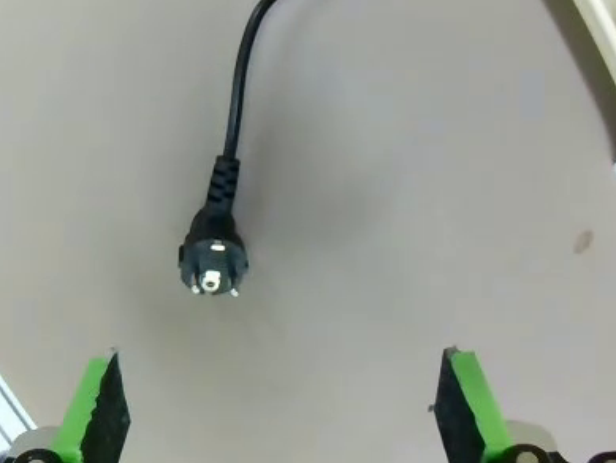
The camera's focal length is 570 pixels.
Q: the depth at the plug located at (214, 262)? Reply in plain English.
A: The plug located at (214, 262) sits 28.3 cm from the camera.
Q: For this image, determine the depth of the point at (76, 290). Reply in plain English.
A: The camera is separated from the point at (76, 290) by 31.5 cm.
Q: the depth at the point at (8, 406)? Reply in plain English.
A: The point at (8, 406) appears at a camera distance of 46.5 cm.
